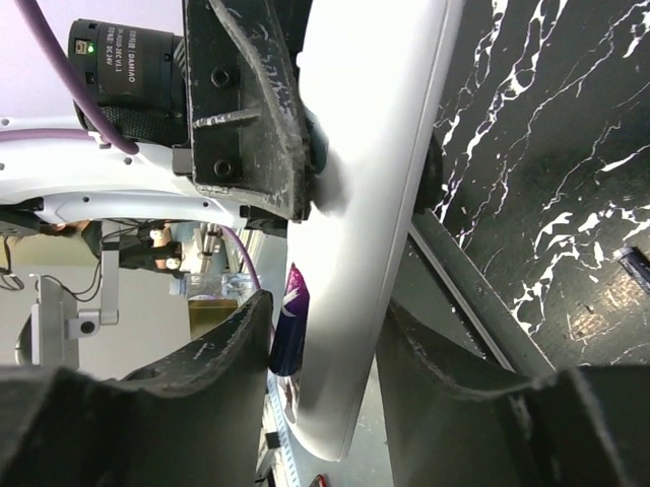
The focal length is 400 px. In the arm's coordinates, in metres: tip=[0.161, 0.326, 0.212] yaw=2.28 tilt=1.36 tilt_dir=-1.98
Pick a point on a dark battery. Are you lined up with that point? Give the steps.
Dark battery: at (631, 258)
Spot straight below the gripper: (623, 307)
Gap right in the picture: about 0.011 m
Gap up in the picture: about 0.027 m
Picture right, in the arm's axes = (cos(yaw), sin(yaw)) = (cos(2.28), sin(2.28)) = (-0.651, 0.759)
Picture up, in the arm's axes = (-sin(yaw), cos(yaw)) = (-0.759, -0.651)
Move = gap right * picture right + gap up * picture up = 0.011 * (-0.651, 0.759) + 0.027 * (-0.759, -0.651) = (-0.028, -0.009) m
New position = tip + move = (0.161, 0.326) + (-0.028, -0.009) = (0.133, 0.317) m
Distance to move = sqrt((-0.028)^2 + (-0.009)^2) = 0.029 m
Lined up (within 0.02 m)? 0.029 >= 0.02, so no
